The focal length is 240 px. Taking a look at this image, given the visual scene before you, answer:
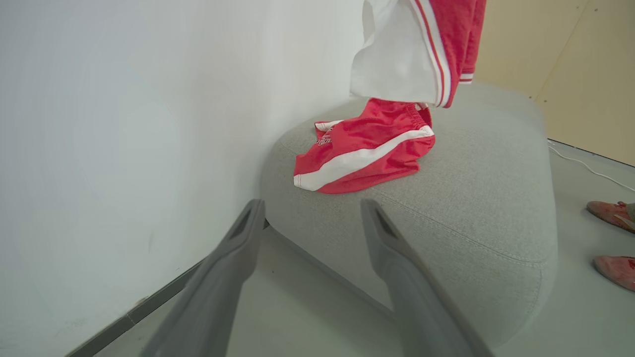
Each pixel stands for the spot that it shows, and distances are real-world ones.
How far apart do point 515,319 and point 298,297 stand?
1.444ft

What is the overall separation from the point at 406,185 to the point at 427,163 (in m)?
0.07

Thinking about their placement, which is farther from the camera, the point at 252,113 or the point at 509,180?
the point at 252,113

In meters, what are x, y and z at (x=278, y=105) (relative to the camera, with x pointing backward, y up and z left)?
(-0.577, 0.205, 0.095)

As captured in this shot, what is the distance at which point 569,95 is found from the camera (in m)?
1.44

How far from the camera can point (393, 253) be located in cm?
7.5

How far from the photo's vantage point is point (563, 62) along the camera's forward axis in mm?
1400

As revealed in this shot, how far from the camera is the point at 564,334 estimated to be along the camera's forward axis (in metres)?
0.61

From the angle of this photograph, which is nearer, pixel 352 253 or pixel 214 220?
pixel 352 253

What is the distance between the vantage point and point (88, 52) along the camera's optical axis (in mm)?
271

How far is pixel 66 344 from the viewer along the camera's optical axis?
15.94 inches

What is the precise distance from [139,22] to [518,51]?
1920 mm

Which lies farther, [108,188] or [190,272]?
[190,272]

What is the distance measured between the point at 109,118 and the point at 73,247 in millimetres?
210

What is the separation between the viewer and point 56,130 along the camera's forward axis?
280 millimetres

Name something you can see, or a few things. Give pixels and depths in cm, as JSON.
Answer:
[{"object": "grey woven sofa seat", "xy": [486, 198], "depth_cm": 38.3}, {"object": "red white-striped garment", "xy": [364, 153], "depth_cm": 40.0}]

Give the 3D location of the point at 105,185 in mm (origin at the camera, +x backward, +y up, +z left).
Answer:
(-355, 8, 323)

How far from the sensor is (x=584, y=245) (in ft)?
2.94
